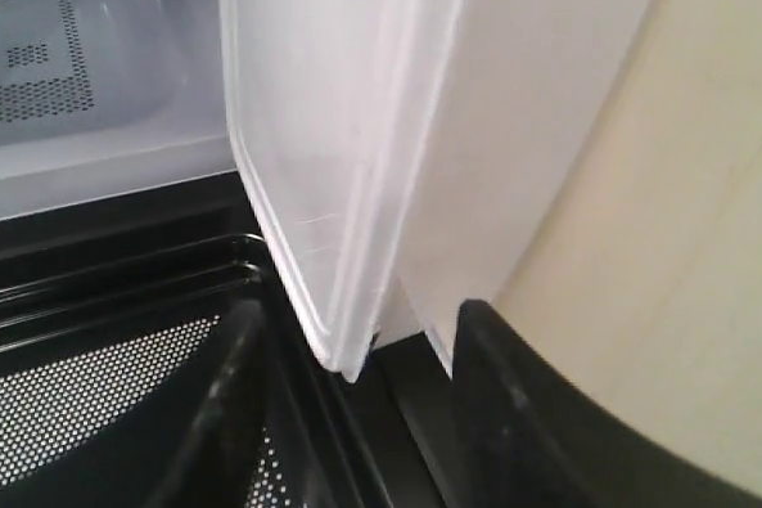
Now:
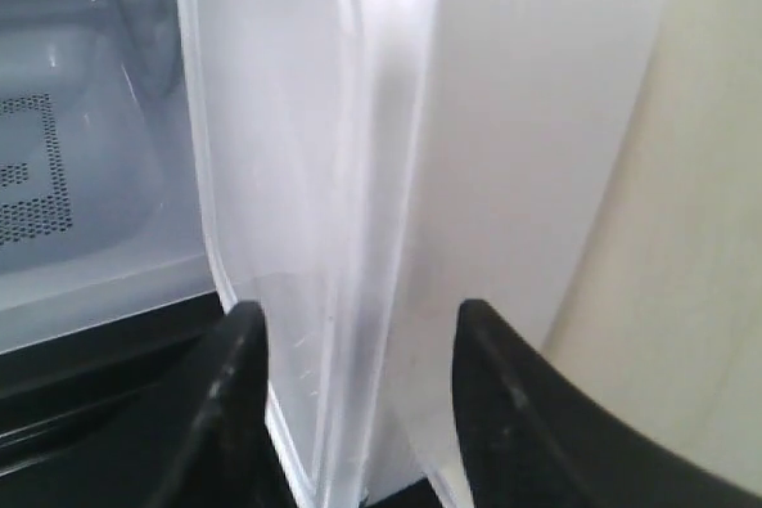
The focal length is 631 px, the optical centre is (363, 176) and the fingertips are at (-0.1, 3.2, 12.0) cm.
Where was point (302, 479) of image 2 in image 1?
[316, 325]
